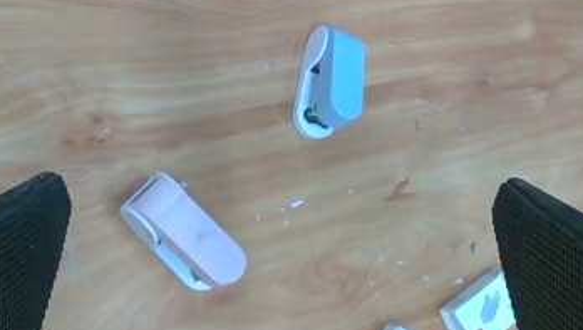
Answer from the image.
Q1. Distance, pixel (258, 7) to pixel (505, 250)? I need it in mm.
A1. Measured point to point, pixel (258, 7) and pixel (505, 250) are 321 mm apart.

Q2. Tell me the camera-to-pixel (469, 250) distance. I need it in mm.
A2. From where the picture was taken, pixel (469, 250) is about 485 mm away.

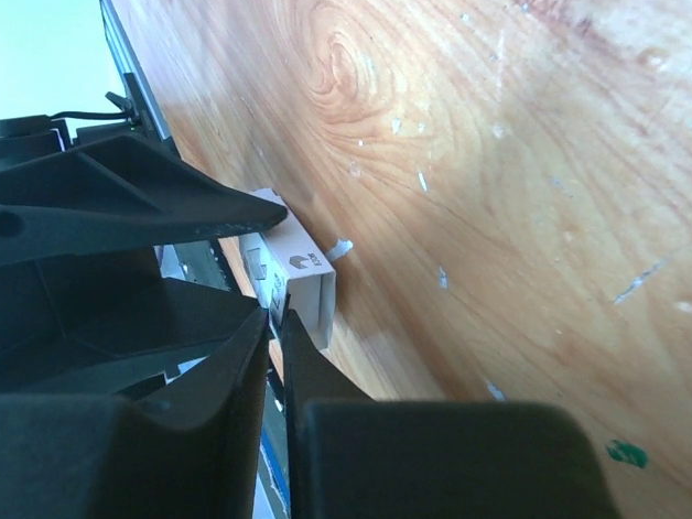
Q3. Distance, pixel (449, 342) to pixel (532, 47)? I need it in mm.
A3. Measured point to point, pixel (449, 342) and pixel (532, 47) are 61 mm apart.

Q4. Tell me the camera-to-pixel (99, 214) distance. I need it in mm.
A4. From where the picture was taken, pixel (99, 214) is about 135 mm away.

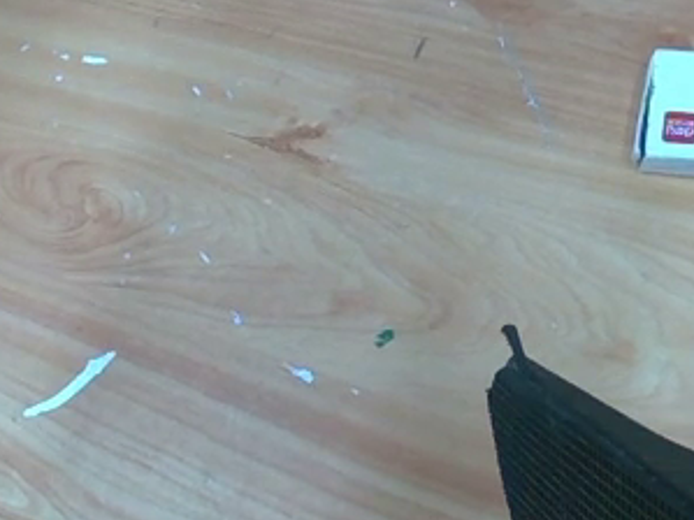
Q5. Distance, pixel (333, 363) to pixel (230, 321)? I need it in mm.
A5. Measured point to point, pixel (333, 363) and pixel (230, 321) are 33 mm apart.

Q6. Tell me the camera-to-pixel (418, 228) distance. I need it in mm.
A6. From where the picture was taken, pixel (418, 228) is about 290 mm away.

